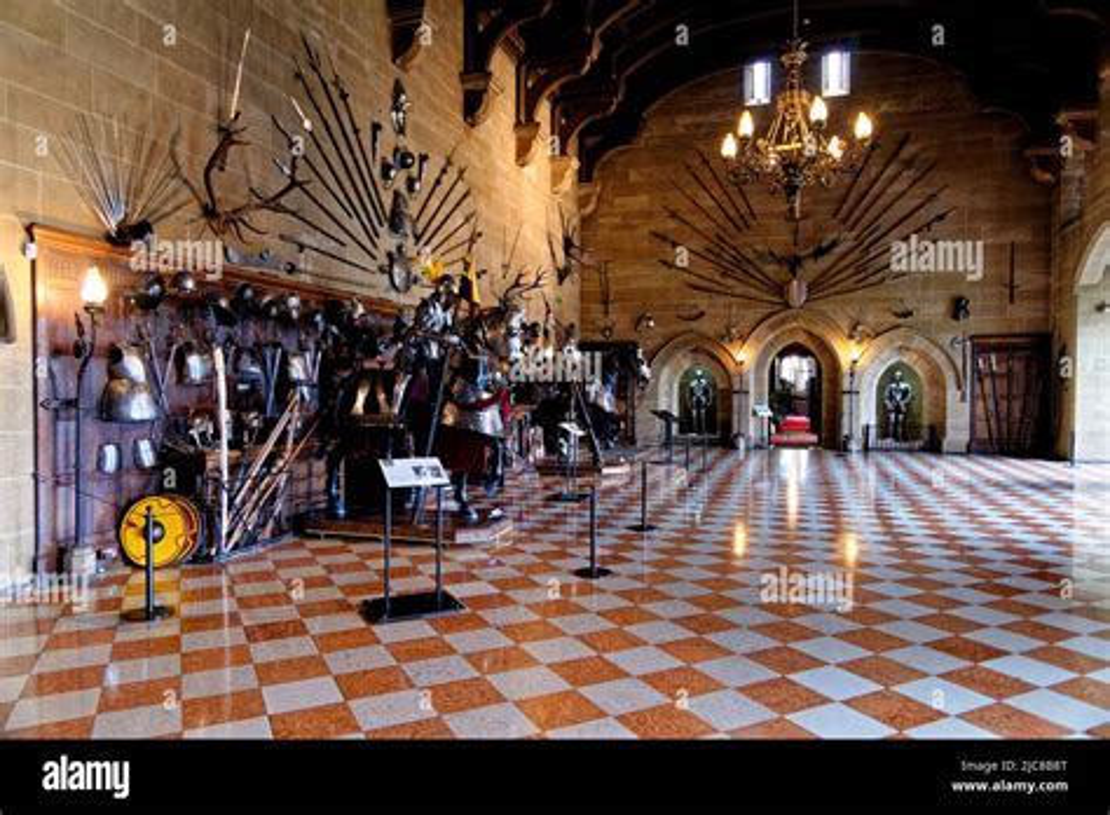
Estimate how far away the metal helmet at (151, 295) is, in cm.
539.8
